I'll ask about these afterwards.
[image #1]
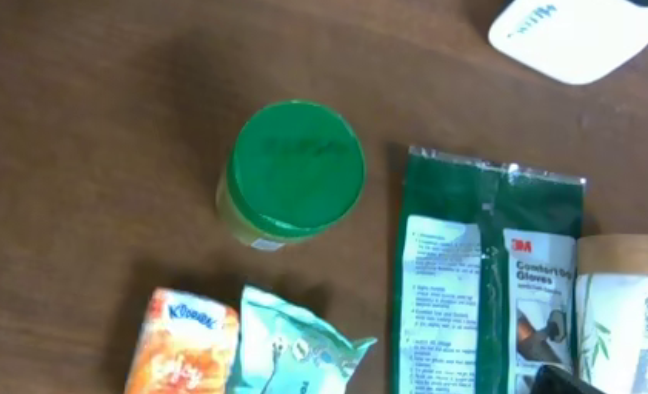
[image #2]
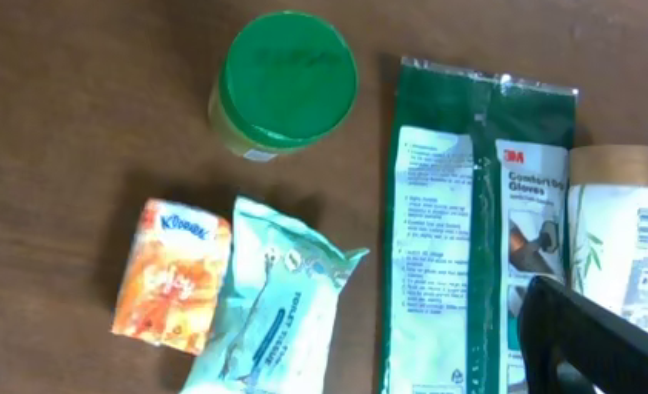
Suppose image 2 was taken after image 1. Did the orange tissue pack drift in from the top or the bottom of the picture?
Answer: the bottom
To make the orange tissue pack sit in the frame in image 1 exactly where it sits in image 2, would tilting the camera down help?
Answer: yes
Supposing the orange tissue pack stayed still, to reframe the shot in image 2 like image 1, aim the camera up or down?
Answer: up
